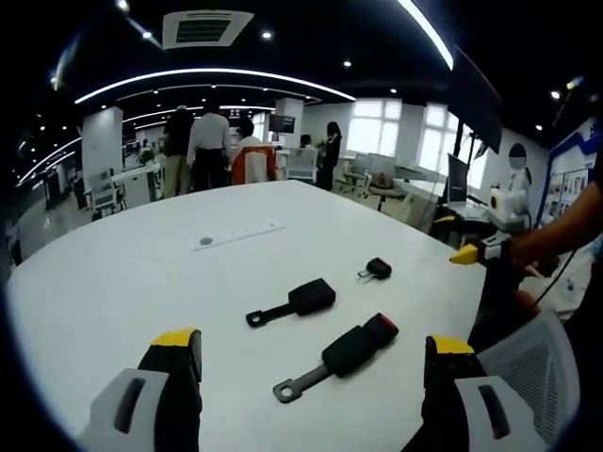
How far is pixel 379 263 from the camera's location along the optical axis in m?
0.439

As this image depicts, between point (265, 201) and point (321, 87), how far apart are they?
520.6 centimetres

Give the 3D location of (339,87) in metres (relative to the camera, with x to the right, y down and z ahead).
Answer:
(0.811, -4.273, 4.249)

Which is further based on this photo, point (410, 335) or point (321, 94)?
point (321, 94)

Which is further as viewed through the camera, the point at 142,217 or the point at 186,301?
the point at 142,217

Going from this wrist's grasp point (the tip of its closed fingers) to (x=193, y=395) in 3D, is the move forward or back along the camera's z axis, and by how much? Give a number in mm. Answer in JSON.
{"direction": "back", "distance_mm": 62}

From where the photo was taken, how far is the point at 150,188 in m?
1.960

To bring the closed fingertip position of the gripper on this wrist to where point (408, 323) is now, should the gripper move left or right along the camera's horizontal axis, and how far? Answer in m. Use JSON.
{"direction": "right", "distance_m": 0.175}

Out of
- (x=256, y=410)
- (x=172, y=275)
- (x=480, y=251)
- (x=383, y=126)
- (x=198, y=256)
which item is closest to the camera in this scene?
(x=256, y=410)

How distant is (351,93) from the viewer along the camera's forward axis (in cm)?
446.0

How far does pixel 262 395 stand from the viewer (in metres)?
0.187

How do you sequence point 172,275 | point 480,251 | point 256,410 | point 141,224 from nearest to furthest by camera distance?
point 256,410 → point 480,251 → point 172,275 → point 141,224

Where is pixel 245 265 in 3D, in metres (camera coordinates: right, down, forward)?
(-0.139, 0.048, 0.416)

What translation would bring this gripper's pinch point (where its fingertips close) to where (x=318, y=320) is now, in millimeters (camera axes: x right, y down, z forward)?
(11, 68, 194)

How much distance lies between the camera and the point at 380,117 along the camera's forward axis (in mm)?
4358

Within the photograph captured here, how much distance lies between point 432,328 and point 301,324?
245 millimetres

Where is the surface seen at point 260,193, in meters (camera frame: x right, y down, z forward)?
(-0.232, -0.230, 0.901)

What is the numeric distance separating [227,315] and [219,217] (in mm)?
424

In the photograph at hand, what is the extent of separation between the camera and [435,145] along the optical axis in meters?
3.533

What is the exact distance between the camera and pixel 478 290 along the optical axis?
408 mm

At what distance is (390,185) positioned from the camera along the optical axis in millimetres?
3229

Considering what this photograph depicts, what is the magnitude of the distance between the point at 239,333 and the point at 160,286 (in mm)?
201

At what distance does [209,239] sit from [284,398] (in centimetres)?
43.0

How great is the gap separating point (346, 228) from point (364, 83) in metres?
5.084

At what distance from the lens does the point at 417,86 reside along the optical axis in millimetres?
2863

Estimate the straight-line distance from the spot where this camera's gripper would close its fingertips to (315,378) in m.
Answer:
0.154
